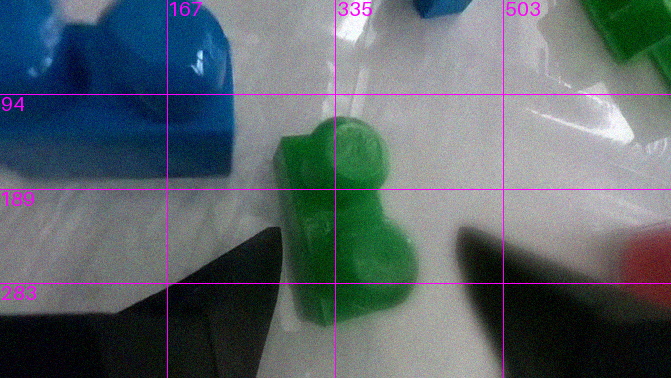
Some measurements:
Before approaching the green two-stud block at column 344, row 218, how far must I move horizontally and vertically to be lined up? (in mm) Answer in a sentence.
You'd go 7 millimeters to the left and 11 millimeters up.
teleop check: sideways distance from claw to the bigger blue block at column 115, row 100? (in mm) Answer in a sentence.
That's 64 millimeters to the left.
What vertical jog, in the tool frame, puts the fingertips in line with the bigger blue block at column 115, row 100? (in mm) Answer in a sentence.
You need 47 millimeters up.
